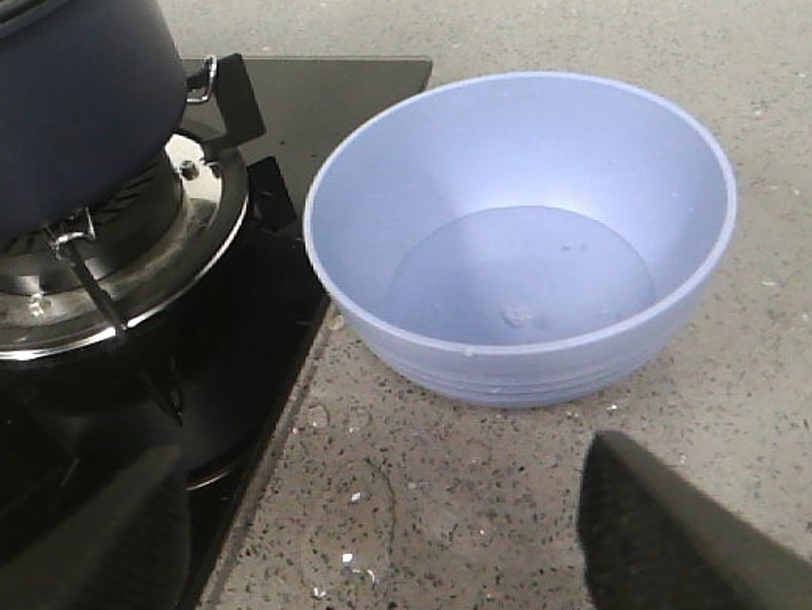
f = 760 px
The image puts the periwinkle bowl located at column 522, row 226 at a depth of 0.336 m.
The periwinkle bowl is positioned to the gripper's right.
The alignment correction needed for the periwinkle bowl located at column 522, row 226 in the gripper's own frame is 0.062 m right and 0.022 m down.
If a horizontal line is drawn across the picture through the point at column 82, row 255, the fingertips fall below it.
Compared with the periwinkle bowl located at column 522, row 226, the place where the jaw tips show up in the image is lower.
